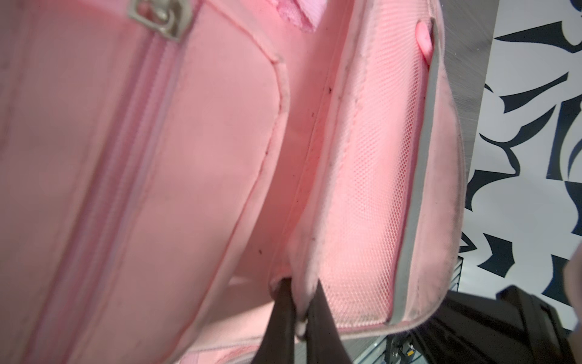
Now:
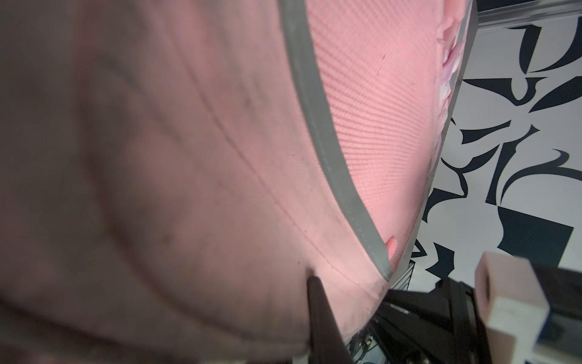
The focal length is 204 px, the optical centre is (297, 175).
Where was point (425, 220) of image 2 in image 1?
[469, 208]
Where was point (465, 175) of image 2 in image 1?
[513, 149]
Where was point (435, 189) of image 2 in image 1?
[476, 171]
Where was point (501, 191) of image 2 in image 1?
[567, 162]
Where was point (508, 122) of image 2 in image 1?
[565, 75]
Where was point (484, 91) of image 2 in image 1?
[525, 44]
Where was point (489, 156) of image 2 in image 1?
[543, 122]
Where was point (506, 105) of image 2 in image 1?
[559, 54]
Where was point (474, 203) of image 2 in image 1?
[531, 181]
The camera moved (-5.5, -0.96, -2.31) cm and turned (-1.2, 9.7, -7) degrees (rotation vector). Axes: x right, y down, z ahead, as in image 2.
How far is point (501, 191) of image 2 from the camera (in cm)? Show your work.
Match in image 1: (567, 162)
Lens distortion: small
Without the rotation = (567, 162) rotated by (1.2, -9.7, 7) degrees = (489, 186)
Parallax in x = 489 - 501 = -12 px
Pixels from centre = 489 - 297 = 192 px
Depth = (focal length × move right - pixels from centre × move ahead) / parallax = (204 × (-5.5) - 192 × (-2.31)) / (-12) = (-1122 - (-443.52)) / (-12) = -678.48 / (-12) = 56.5 cm
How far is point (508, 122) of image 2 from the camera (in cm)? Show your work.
Match in image 1: (565, 75)
Lens distortion: small, but non-square pixels can throw off triangulation
Estimated depth ≈ 55.8 cm
